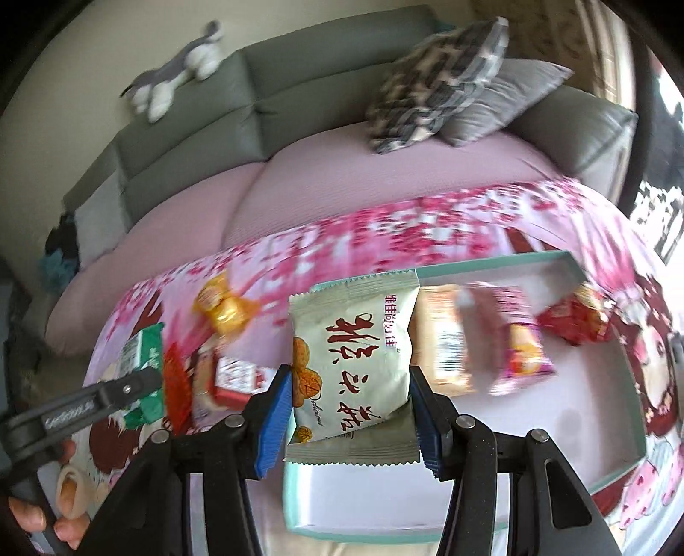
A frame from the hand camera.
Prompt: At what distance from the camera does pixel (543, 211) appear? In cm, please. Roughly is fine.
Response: Maybe 29 cm.

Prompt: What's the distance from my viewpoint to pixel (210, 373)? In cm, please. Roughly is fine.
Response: That's 20 cm.

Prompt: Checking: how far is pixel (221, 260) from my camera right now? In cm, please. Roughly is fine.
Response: Depth: 41 cm.

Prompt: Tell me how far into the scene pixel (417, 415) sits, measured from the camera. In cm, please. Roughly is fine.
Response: About 9 cm from the camera.

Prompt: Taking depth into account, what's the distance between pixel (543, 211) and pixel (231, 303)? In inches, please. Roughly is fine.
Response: Somewhere around 17 in.

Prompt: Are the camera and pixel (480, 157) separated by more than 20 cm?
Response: yes

